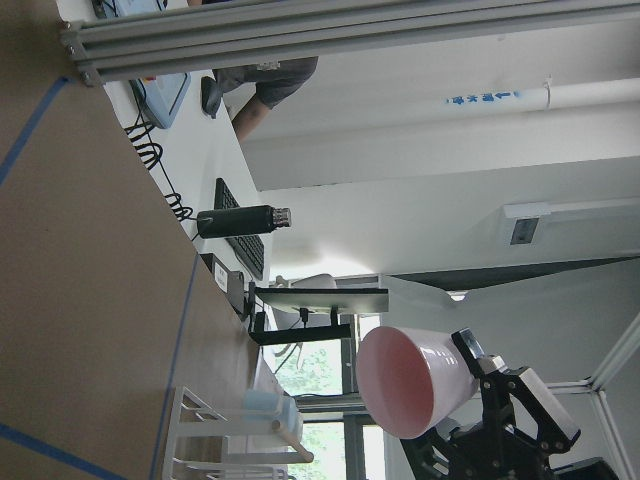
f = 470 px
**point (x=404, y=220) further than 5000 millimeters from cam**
No

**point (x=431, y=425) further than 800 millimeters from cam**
No

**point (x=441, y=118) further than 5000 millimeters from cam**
No

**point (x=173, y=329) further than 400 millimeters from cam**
Yes

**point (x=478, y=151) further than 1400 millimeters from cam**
Yes

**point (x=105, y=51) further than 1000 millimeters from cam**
No

